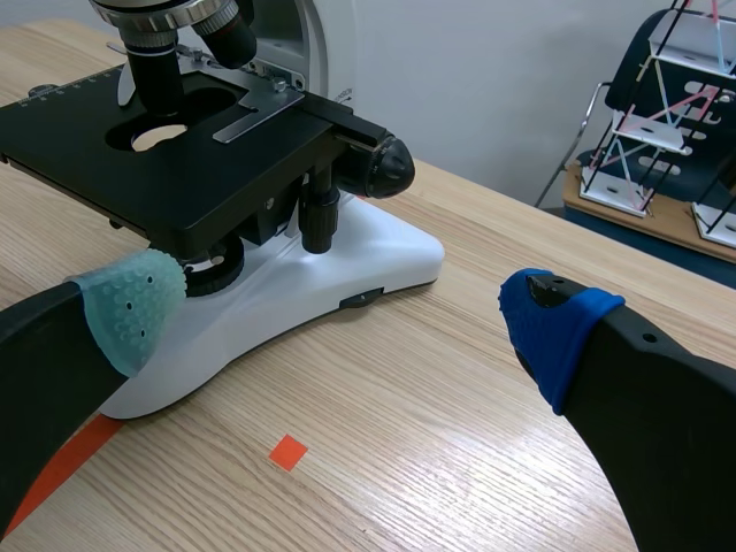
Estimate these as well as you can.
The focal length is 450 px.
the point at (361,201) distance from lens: 428 mm
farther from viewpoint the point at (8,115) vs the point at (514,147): the point at (514,147)
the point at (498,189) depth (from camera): 1597 mm
